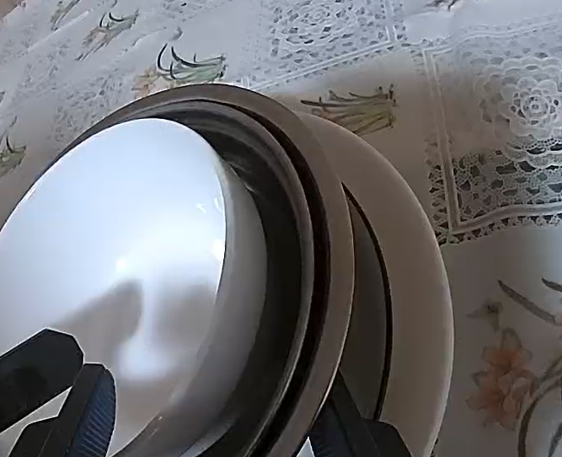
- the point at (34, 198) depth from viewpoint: 17.5 cm
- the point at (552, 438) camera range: 13.5 cm
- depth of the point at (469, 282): 17.3 cm
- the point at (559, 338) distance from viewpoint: 14.9 cm
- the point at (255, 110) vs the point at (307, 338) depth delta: 4.0 cm
